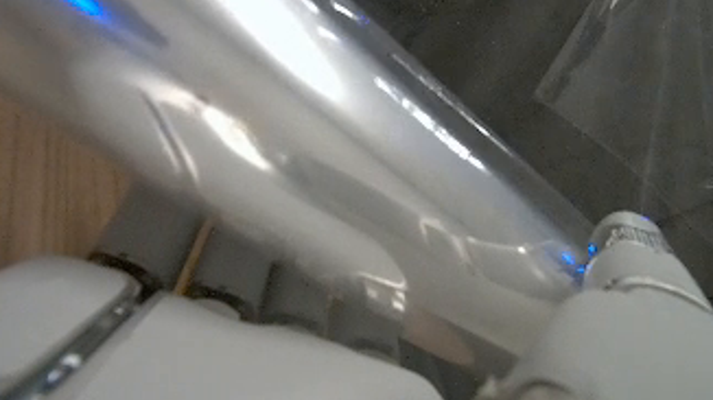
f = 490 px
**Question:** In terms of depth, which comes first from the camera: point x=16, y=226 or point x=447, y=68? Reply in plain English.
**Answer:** Point x=16, y=226 is the nearer one.

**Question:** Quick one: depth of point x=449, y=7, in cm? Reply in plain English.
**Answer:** 76.6 cm.

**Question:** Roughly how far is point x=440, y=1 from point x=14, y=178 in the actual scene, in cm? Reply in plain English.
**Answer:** Approximately 71.1 cm.

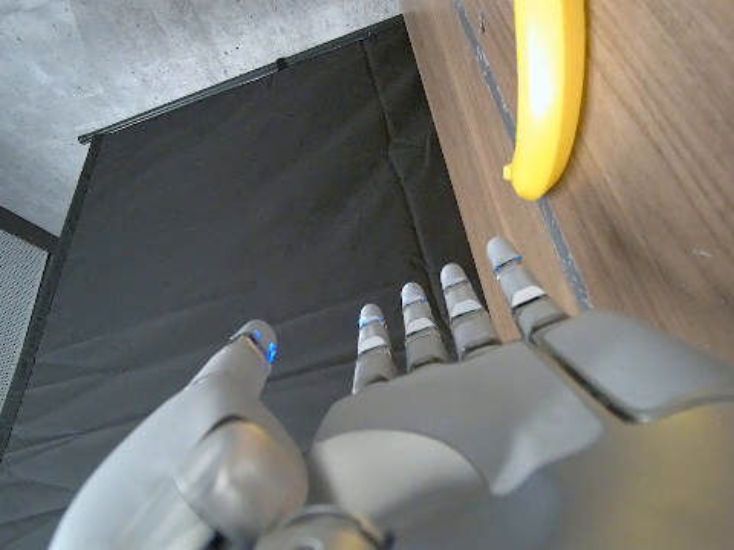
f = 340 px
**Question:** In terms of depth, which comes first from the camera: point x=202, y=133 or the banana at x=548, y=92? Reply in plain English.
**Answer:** The banana at x=548, y=92 is the nearer one.

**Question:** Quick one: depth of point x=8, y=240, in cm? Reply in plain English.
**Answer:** 131.9 cm.

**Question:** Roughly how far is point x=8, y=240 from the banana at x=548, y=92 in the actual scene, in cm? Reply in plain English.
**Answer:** Approximately 184.7 cm.

